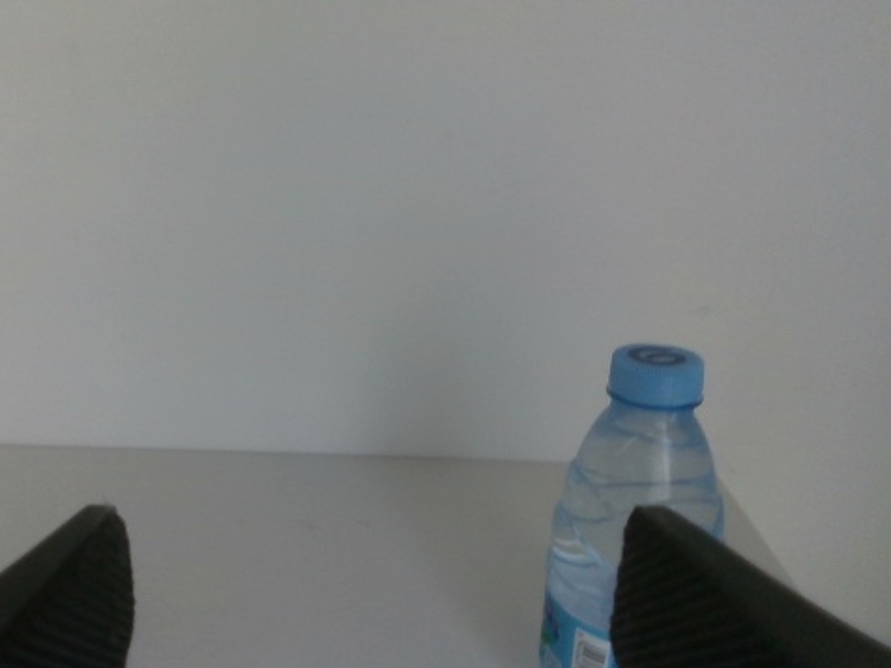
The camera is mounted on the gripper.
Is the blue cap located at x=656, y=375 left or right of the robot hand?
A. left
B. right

B

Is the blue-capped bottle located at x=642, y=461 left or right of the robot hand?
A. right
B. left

A

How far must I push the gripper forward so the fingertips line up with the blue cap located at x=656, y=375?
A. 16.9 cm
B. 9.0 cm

A

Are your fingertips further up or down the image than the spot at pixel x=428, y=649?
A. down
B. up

B

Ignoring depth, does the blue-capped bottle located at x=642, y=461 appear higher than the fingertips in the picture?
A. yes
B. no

A

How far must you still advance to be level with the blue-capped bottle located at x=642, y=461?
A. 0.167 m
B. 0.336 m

A

